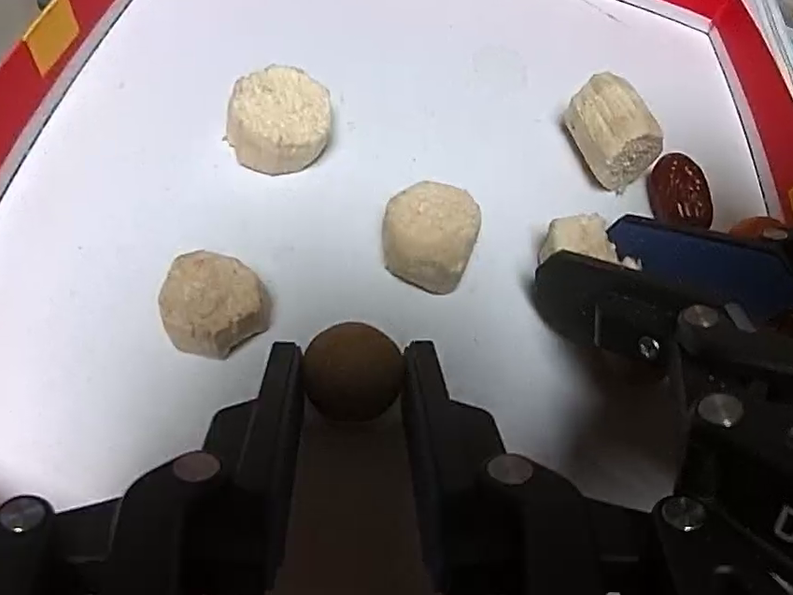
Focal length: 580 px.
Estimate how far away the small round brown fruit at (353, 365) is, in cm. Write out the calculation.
Physical size: about 2.0 cm
Endpoints: (353, 321), (353, 421)
Size in the image = 421 - 321 = 100 px
Distance from the camera = focal length * physical size / size in the image = 580 * 2.0 / 100 = 11.6 cm
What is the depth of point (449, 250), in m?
0.134
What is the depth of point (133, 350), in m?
0.129
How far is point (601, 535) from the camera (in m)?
0.065
